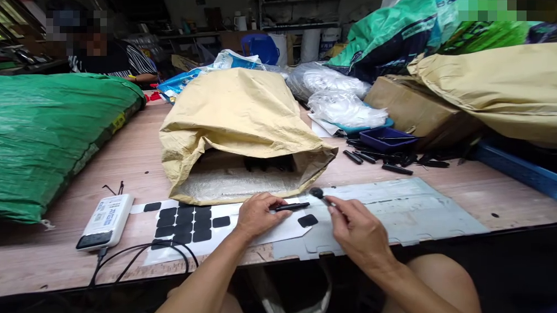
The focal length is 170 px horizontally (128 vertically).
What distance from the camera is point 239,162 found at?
52.7 centimetres

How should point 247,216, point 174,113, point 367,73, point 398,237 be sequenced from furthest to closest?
point 367,73 → point 174,113 → point 398,237 → point 247,216

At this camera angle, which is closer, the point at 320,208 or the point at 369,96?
the point at 320,208

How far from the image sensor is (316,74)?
749 mm

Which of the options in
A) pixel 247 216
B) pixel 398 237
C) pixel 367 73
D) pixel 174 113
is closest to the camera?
pixel 247 216

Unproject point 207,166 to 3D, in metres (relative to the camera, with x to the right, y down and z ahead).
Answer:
(-0.220, 0.040, 0.509)

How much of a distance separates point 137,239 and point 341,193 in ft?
1.603

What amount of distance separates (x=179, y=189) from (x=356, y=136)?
610 mm

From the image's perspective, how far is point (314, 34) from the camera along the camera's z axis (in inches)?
124.31

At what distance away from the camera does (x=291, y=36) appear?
10.325 feet

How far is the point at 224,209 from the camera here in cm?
40.7

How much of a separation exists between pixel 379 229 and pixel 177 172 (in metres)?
0.435

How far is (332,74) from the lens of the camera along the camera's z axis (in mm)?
753

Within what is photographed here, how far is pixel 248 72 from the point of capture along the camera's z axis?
0.556 metres

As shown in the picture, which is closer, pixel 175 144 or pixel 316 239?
pixel 316 239

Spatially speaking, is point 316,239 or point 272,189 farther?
point 272,189

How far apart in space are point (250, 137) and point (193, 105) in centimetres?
23.4

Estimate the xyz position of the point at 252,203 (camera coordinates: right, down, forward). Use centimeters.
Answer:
(-5.7, 13.1, 36.4)

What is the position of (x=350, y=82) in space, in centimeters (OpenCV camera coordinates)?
(29.3, -40.4, 74.0)

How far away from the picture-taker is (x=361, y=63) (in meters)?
0.717

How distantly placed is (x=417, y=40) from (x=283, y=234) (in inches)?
36.06

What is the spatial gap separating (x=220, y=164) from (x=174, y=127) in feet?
0.627

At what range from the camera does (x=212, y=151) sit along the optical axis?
1.804 ft
